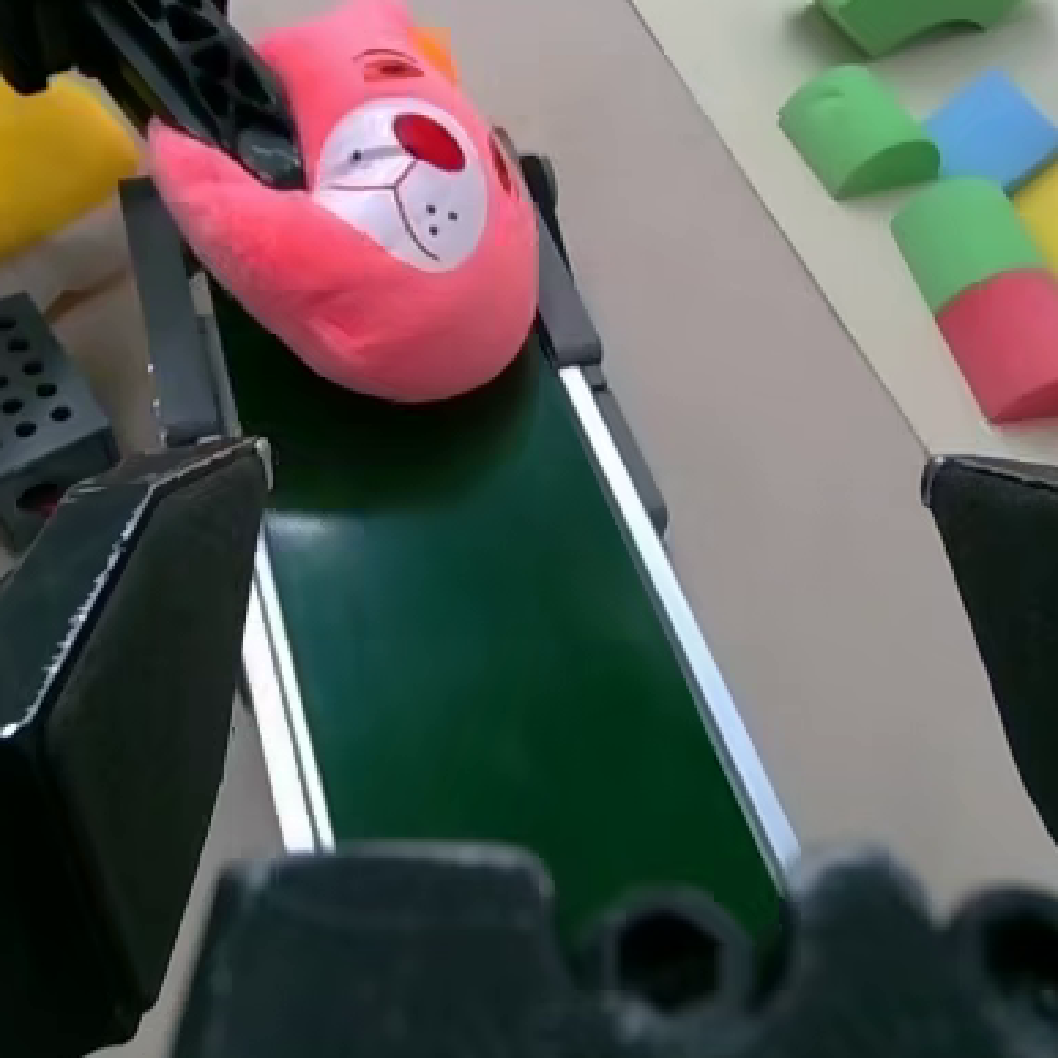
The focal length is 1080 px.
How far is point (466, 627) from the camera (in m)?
0.242
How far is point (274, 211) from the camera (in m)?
0.231
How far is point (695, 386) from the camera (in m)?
0.362
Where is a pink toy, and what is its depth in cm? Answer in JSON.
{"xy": [395, 272], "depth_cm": 23.9}
